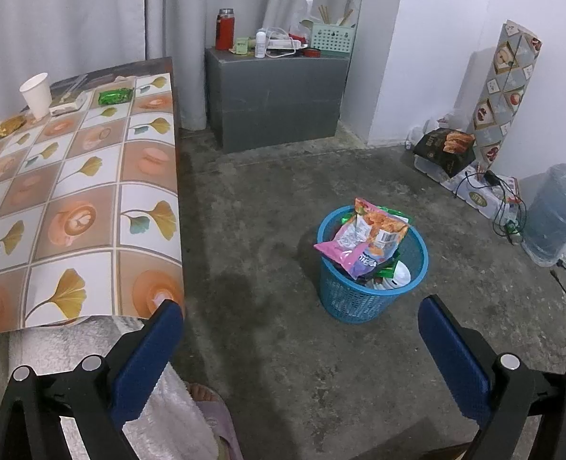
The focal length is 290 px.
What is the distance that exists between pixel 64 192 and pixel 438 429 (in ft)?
2.660

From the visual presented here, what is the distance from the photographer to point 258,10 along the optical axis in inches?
42.75

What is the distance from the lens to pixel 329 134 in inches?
52.31

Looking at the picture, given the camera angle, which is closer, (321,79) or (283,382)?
(283,382)

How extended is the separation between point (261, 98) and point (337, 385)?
102.6 centimetres

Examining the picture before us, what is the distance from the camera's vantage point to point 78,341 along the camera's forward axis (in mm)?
187

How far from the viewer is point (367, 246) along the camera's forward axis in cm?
56.6

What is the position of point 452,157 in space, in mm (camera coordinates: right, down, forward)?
(700, -298, 1035)

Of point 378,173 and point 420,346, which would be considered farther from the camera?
point 378,173

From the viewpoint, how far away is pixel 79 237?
0.210 metres

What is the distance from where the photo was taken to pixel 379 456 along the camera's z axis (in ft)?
1.525

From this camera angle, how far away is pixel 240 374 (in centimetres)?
60.4

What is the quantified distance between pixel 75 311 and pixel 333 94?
1.279 metres

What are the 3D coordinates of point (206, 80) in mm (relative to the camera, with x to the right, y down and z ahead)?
(-353, -666, 1161)

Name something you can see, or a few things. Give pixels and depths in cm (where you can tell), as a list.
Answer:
- water jug (557, 210)
- grey cabinet (278, 96): 110.5 cm
- blue trash basket (372, 292): 52.8 cm

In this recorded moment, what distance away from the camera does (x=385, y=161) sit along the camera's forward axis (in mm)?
1167

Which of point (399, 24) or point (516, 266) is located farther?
point (399, 24)

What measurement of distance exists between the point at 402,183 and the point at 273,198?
1.663 feet
